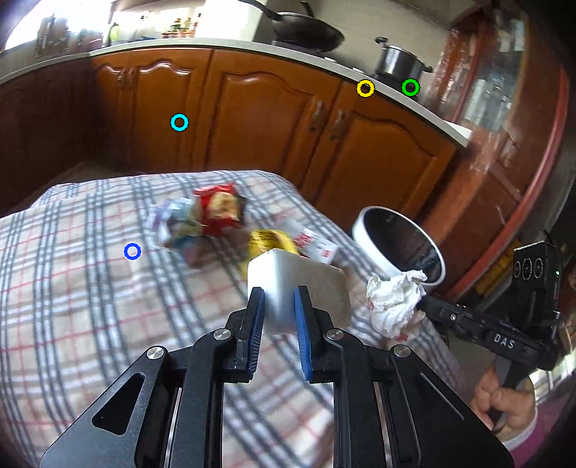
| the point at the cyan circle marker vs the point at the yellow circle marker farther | the point at the cyan circle marker |
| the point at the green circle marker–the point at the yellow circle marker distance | 33.1 cm |
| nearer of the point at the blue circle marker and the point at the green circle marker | the point at the blue circle marker |
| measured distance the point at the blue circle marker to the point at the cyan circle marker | 74.4 cm |
